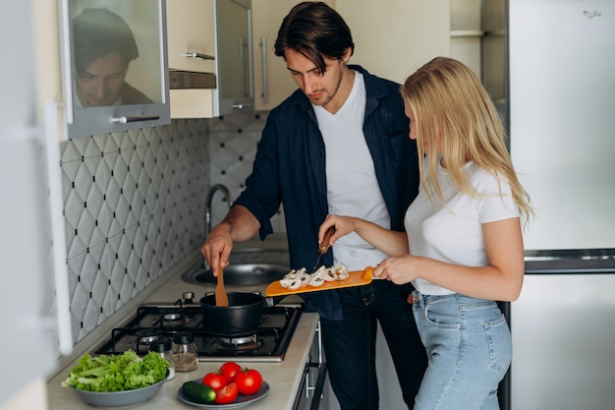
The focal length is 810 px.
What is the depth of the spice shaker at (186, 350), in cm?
188.2
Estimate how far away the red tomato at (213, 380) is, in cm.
166.3
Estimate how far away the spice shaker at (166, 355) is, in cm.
185.2
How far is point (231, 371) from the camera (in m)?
1.714
